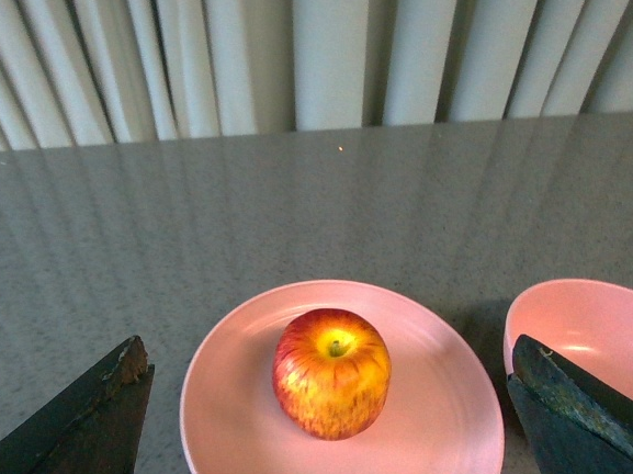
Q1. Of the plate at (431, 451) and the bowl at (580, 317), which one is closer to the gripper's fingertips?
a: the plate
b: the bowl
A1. a

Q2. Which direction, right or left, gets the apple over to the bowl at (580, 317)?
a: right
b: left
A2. a

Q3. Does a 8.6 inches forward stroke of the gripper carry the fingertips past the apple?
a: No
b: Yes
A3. b

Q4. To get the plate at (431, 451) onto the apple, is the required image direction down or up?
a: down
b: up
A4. b

